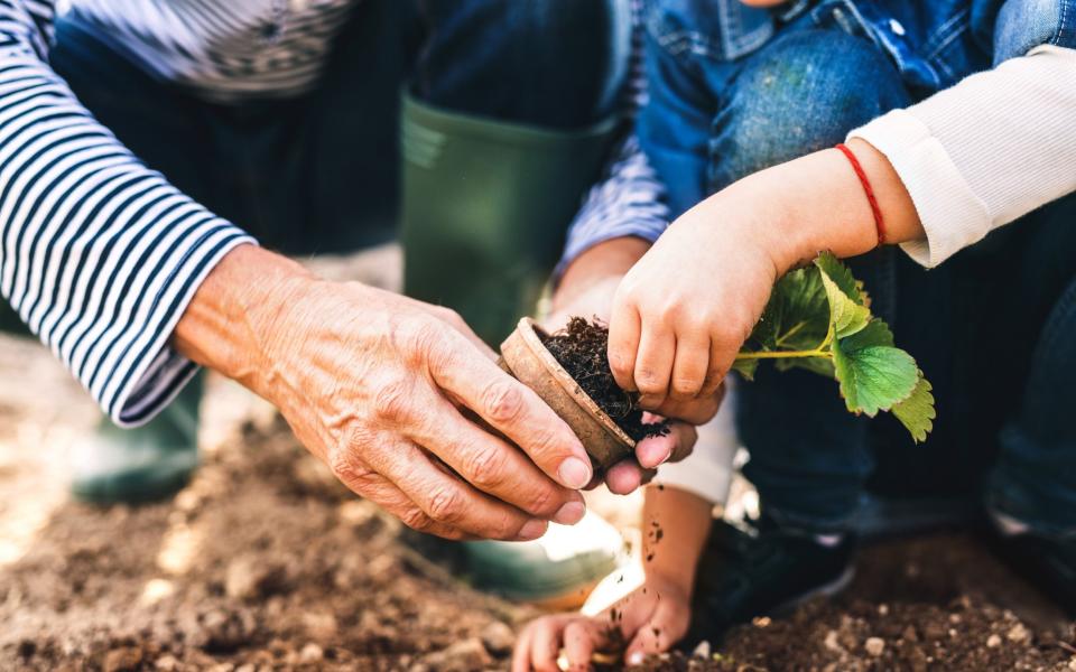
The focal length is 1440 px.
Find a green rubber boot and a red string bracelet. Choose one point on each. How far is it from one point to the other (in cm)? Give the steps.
Green rubber boot: at (500, 281), depth ~ 99.7 cm
Red string bracelet: at (868, 192), depth ~ 68.3 cm
Offset in the image plane ~ 18.5 cm
Depth offset = 99.7 - 68.3 = 31.4 cm
Total distance = sqrt(offset in the image plane**2 + depth offset**2) = sqrt(18.5**2 + 31.4**2) = 36.4 cm
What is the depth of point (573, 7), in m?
0.936
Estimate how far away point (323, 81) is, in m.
1.004
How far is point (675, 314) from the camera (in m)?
0.658
